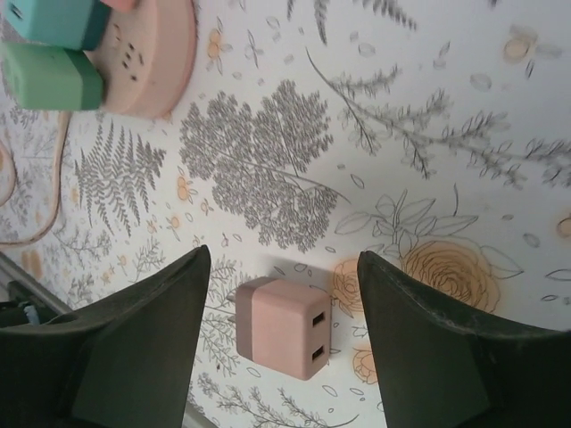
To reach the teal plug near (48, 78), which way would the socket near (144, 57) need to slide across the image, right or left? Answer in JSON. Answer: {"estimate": "left"}
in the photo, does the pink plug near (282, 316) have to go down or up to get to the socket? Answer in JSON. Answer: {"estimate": "up"}
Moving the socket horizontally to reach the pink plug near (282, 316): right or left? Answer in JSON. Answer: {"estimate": "right"}
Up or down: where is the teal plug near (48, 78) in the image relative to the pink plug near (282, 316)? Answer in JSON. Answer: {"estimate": "up"}
